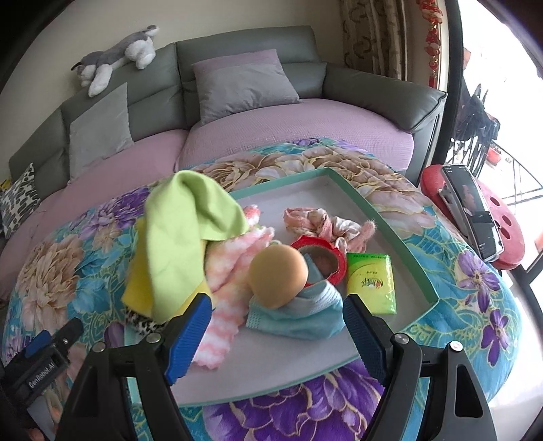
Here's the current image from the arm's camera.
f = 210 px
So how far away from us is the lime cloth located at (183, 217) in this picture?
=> About 14.3 cm
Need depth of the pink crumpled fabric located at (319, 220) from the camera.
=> About 21.6 cm
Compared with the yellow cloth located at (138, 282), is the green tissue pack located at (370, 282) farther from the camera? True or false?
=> True
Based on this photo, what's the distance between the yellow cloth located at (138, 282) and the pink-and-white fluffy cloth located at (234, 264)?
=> About 8.9 cm
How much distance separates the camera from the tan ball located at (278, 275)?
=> About 15.5 cm
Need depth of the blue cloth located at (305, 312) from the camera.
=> About 14.9 cm
